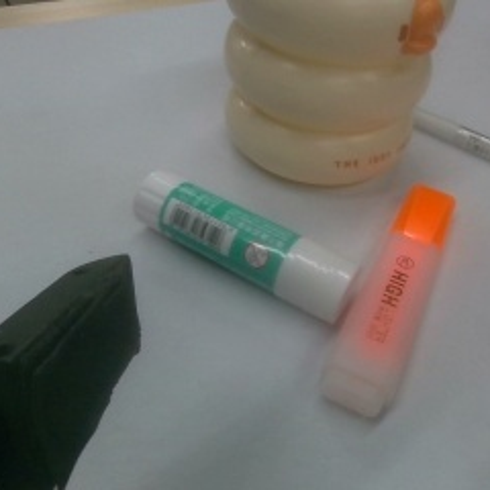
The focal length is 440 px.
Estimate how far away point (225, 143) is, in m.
0.250
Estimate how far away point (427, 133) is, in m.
0.278
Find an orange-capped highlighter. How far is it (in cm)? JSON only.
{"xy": [366, 364], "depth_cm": 15.3}
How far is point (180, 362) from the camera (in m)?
0.160
